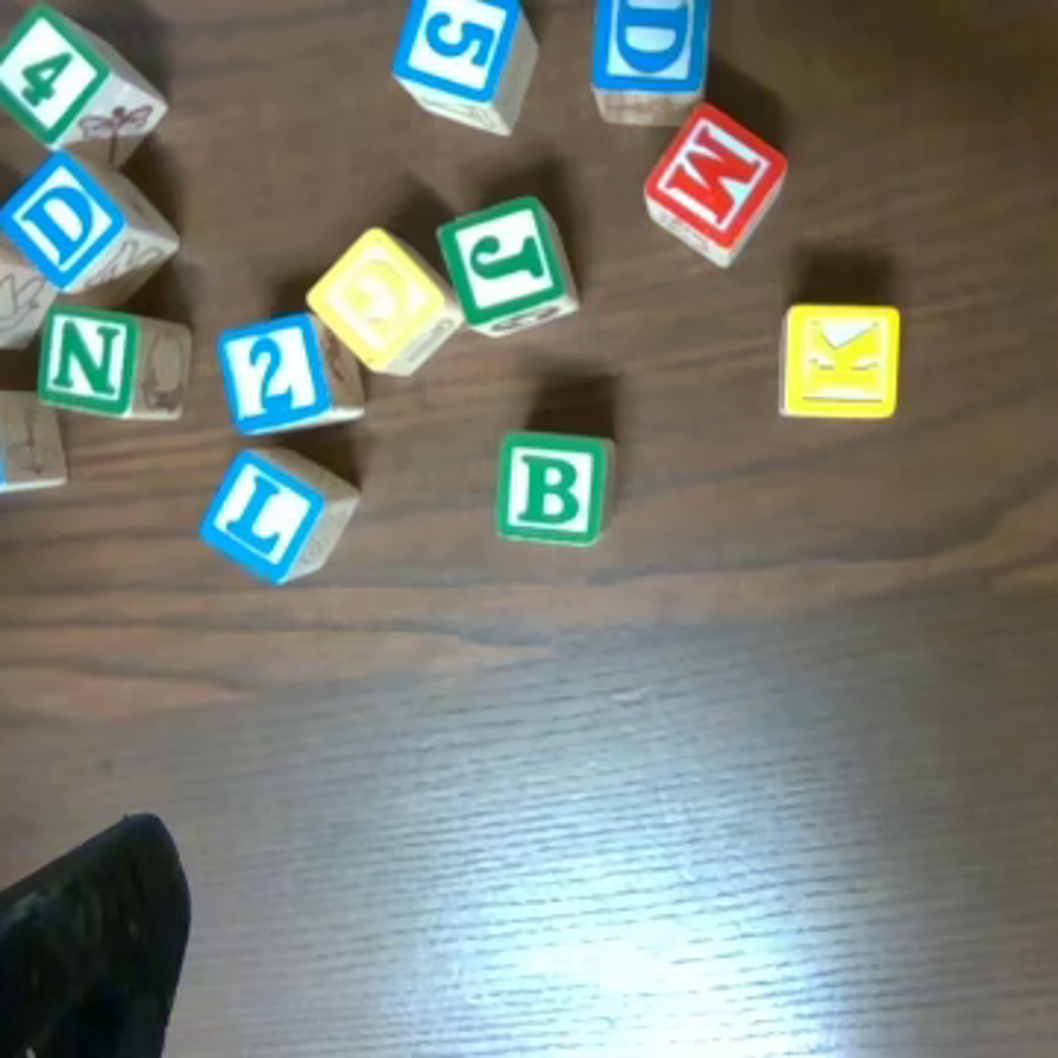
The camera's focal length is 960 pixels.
How far is the block at column 715, row 180 from the yellow cube at column 383, row 298? A rough figure will do. -> ~0.10 metres
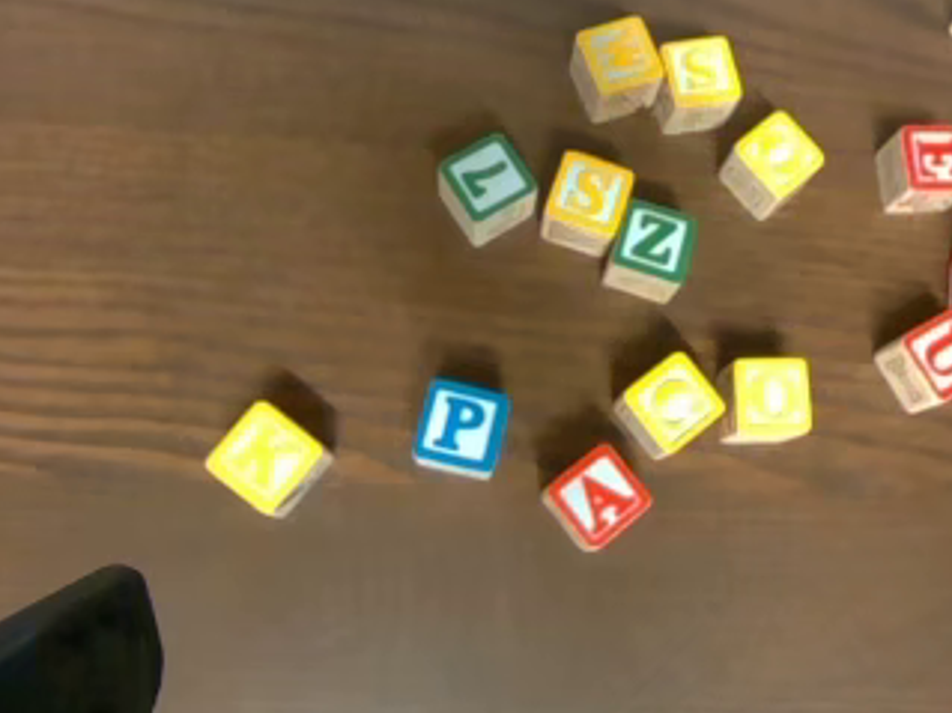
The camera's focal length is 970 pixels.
How far is the yellow cube at column 672, row 404 from the block at column 267, row 460? A rough figure will do. -> ~0.15 metres
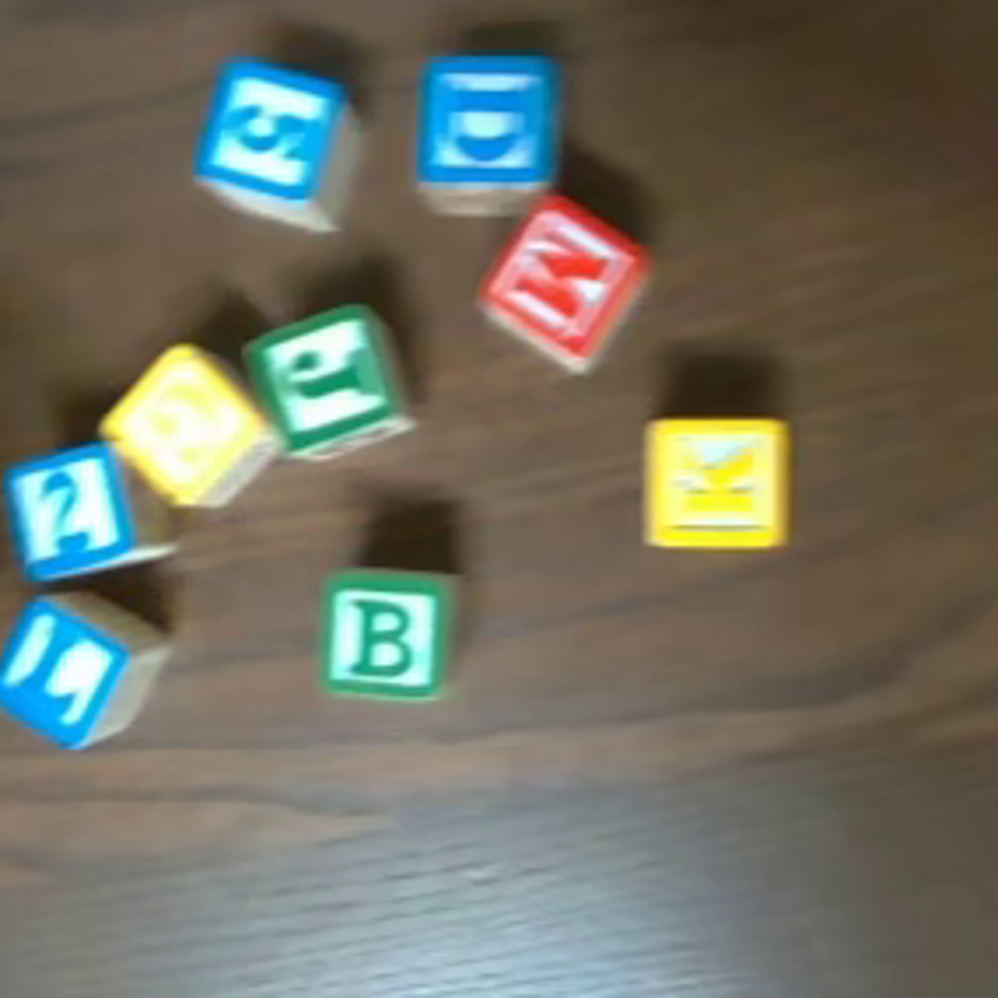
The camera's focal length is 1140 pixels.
How far is the block at column 78, row 663 from the yellow cube at column 719, row 460? A rough figure will do. -> ~0.17 metres
